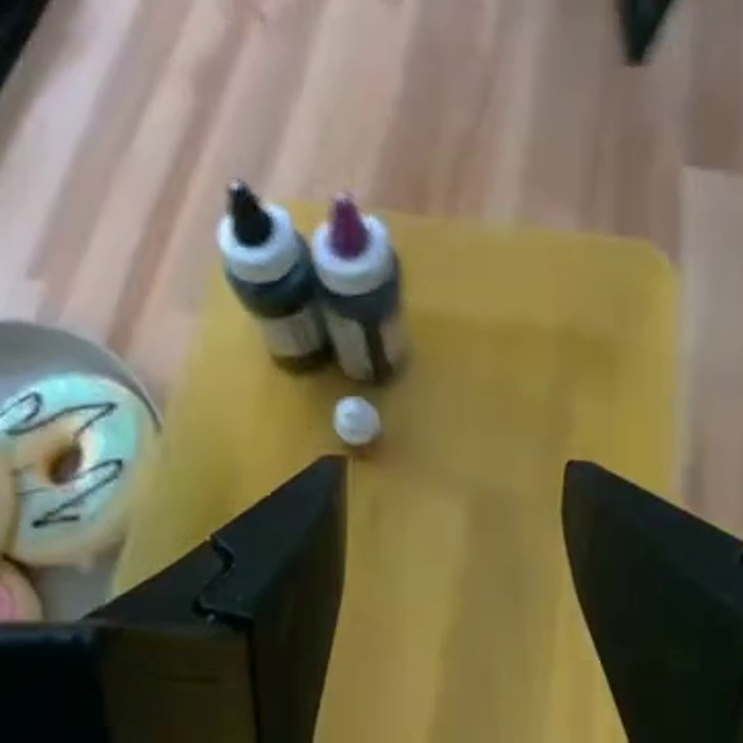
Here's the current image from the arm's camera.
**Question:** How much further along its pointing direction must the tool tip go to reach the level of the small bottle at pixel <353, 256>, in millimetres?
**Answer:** It's 138 millimetres.

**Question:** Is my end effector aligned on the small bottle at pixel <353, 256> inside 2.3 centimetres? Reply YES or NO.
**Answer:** NO.

